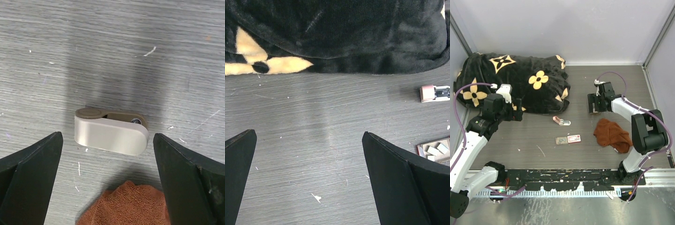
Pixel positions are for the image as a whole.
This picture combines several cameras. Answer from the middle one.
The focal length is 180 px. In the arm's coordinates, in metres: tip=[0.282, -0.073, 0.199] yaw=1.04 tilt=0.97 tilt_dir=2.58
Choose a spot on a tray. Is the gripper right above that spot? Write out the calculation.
Tray: at (440, 148)
Going straight down, the gripper lands at: (305, 131)
Error right in the image: about 0.250 m
Error up in the image: about -0.031 m
Image right, in the arm's axes = (cos(yaw), sin(yaw)) = (cos(1.04), sin(1.04)) = (0.506, 0.862)
Image up, in the arm's axes = (-sin(yaw), cos(yaw)) = (-0.862, 0.506)
Move = error right * image right + error up * image up = 0.250 * (0.506, 0.862) + (-0.031) * (-0.862, 0.506) = (0.153, 0.200) m
Target = tip + move = (0.282, -0.073) + (0.153, 0.200) = (0.435, 0.127) m
Distance to move = sqrt(0.153^2 + 0.200^2) = 0.252 m
Lined up (within 0.02 m)? 0.252 >= 0.02, so no
